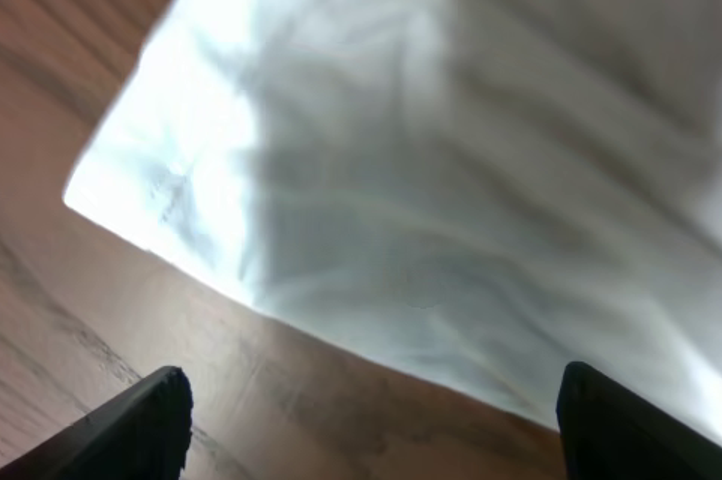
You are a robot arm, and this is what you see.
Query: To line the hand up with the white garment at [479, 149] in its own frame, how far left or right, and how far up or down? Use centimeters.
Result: right: 3.6 / up: 2.4
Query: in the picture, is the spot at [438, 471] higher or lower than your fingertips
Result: lower
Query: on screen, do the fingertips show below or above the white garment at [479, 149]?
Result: below
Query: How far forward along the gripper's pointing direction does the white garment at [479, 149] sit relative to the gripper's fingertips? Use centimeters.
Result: 7.6
